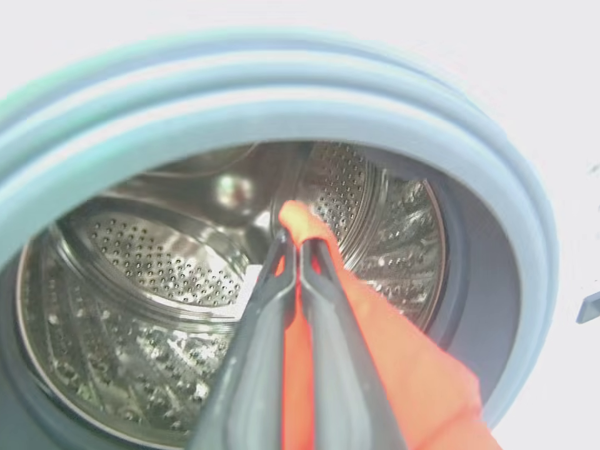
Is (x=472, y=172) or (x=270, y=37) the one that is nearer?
(x=270, y=37)

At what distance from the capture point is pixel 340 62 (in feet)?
0.343

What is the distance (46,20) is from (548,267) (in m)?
0.242

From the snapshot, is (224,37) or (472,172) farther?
(472,172)

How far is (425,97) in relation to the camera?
0.372ft

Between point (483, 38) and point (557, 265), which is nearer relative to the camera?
point (483, 38)

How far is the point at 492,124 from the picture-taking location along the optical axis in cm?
12.5

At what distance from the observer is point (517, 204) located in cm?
14.5

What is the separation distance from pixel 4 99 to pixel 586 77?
21.7 cm

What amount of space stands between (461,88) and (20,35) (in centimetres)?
14.8

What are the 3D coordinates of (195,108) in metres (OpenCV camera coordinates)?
(-0.034, -0.038, 0.099)

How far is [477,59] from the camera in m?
0.113

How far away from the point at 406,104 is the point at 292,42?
4.7cm

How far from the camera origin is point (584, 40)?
11.6 centimetres

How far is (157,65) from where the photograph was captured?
0.094 metres

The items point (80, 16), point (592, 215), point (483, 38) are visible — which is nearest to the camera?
point (80, 16)

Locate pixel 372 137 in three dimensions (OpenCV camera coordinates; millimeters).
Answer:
(27, -33, 115)

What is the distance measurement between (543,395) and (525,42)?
249 millimetres

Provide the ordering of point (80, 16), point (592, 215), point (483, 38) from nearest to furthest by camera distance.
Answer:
point (80, 16), point (483, 38), point (592, 215)

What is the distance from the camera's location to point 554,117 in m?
0.131

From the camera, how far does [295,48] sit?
0.331ft

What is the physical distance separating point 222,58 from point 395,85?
6.1 centimetres

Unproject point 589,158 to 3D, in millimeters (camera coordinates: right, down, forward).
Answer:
(143, -33, 145)
